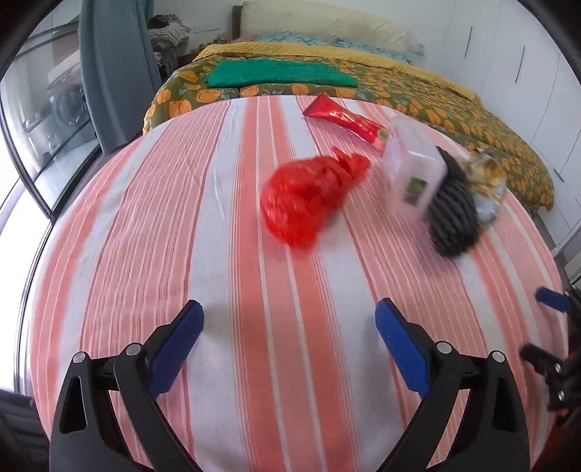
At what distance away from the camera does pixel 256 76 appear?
378 mm

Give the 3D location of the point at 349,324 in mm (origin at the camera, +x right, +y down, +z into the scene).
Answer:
(34, 46, 116)

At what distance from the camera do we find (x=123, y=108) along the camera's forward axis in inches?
37.71

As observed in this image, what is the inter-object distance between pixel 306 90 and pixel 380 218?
34.4 cm

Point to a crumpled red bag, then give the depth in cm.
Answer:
(305, 195), 13.3 cm

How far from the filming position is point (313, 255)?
0.143 m

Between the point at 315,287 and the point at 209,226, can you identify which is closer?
the point at 315,287

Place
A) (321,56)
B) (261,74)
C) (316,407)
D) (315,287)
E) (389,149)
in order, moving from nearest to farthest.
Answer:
(316,407)
(315,287)
(389,149)
(261,74)
(321,56)

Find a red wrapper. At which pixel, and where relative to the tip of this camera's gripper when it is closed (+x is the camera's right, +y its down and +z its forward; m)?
[344, 120], offset (0.068, -0.185, 0.107)

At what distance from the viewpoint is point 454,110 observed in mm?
481

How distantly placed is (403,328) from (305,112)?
11.26 inches

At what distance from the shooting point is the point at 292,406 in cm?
8.8

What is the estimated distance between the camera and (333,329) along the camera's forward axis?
11.4cm

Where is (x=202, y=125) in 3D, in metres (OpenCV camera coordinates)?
(-0.117, -0.157, 0.250)

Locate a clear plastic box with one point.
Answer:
(413, 170)

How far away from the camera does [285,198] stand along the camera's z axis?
129mm

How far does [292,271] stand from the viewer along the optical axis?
0.134 metres

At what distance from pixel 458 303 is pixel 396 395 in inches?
3.27

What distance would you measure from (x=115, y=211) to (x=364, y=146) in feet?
0.900

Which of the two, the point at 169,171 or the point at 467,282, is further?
the point at 169,171
